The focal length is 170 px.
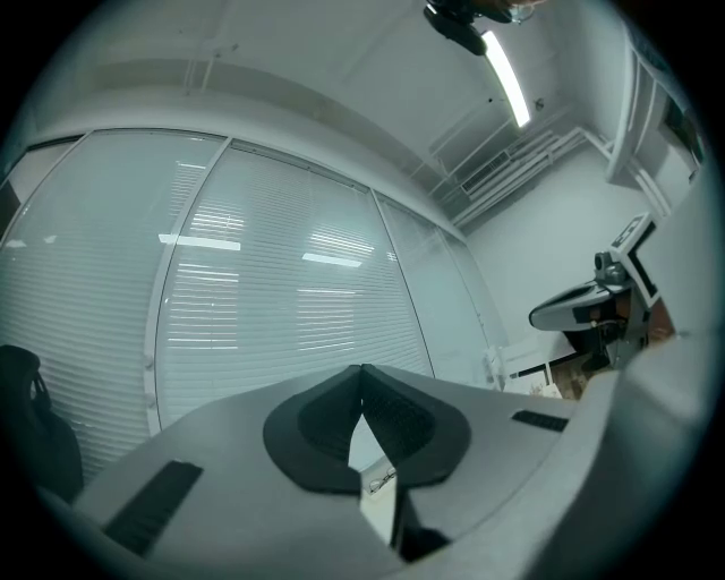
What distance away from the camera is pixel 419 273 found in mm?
1175

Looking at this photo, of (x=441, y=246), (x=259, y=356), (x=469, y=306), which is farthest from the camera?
(x=441, y=246)

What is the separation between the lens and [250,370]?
0.413 meters

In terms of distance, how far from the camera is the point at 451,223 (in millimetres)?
2648

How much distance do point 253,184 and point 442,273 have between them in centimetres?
150.6

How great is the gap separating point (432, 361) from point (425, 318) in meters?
0.254

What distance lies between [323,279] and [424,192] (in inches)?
105.15

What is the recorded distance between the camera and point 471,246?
8.953ft

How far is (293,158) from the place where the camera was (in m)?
0.928

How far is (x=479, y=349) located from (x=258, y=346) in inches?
64.56

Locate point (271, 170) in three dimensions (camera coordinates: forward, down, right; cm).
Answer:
(77.6, -65.2, -50.2)

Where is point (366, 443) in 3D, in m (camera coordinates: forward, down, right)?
(0.495, 0.572, 0.018)

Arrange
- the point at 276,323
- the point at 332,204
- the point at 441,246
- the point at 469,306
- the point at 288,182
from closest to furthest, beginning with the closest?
the point at 276,323 < the point at 288,182 < the point at 332,204 < the point at 469,306 < the point at 441,246

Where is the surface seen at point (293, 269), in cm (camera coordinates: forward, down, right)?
(63.5, -7.1, -26.2)

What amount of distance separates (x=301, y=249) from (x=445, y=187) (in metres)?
3.076

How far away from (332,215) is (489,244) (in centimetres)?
289.2

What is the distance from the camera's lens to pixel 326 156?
1149 mm

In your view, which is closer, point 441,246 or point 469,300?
point 469,300

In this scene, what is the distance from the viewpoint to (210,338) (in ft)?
1.244

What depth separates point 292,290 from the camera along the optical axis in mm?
598

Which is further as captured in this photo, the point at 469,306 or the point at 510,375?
the point at 469,306

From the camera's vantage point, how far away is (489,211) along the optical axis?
2531 millimetres

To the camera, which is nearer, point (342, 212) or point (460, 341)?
point (342, 212)
